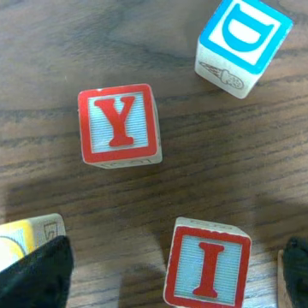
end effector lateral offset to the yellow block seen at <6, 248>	left by 6.4 centimetres
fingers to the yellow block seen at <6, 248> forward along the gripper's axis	0.8 centimetres
